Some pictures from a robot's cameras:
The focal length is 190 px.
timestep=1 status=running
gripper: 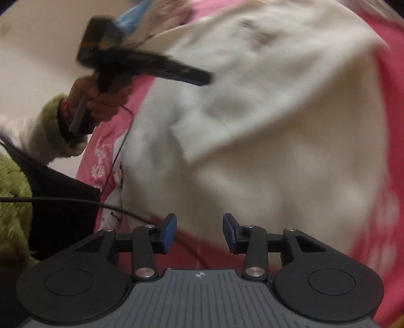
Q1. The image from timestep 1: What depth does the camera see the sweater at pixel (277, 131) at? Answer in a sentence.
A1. Its depth is about 19.3cm.

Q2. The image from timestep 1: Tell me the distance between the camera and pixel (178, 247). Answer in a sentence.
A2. That's 22.6cm.

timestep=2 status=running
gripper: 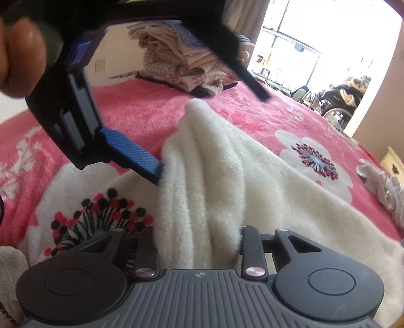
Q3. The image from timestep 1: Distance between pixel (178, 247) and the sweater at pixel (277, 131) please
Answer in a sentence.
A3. They're about 18.5cm apart.

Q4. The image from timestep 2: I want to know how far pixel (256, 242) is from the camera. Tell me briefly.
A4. Close to 7.8cm.

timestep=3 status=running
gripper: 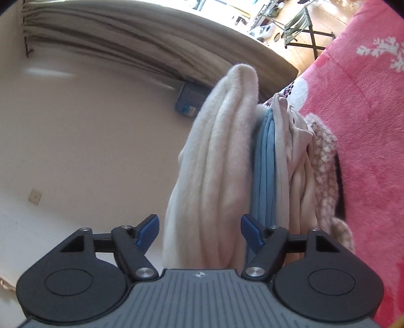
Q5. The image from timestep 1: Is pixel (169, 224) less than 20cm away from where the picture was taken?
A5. Yes.

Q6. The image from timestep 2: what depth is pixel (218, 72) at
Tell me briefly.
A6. Close to 44.3cm.

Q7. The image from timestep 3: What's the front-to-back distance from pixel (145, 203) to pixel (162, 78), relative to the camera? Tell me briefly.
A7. Something like 31.0cm.

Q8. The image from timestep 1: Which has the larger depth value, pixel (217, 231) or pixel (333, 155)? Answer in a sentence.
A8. That would be pixel (217, 231).

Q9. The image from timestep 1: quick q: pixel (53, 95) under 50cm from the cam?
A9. No.

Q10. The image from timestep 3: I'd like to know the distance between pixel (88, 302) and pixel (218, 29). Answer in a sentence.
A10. They're about 123.0cm apart.

